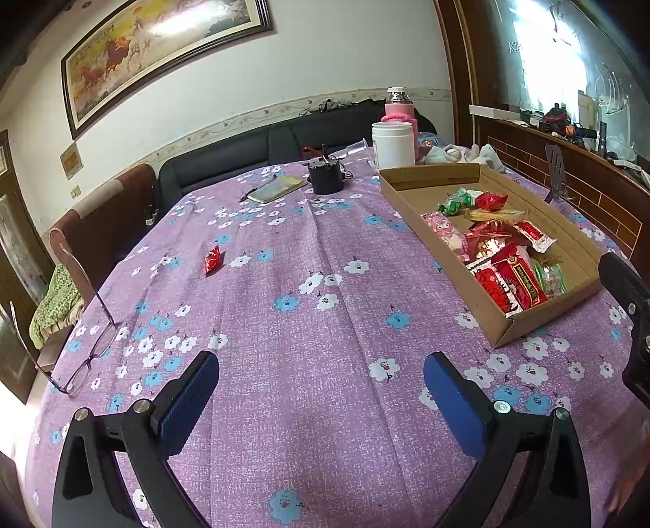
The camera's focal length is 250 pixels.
Query: Need depth of the purple flowered tablecloth seen at 293,251 from the camera. Reply in plain English.
Result: 30.0 cm.
Query: I'm wondering how far the point at 183,256 is from the purple flowered tablecloth seen at 293,251. Reply in plain English.
Result: Around 18.7 cm.
Query: Camera-to-point at 149,265 range? Reply in plain English.
Result: Somewhere near 35.3 cm.
Query: Give the depth of the point at 394,71 relative to the camera. Reply in plain English.
Result: I'd estimate 121.0 cm.
Query: Give me the depth of the point at 411,269. Reply in plain English.
Result: Around 23.9 cm.
Query: Please determine how far apart the point at 149,265 and the point at 390,343 are. Reply in plain English.
Result: roughly 39.4 cm
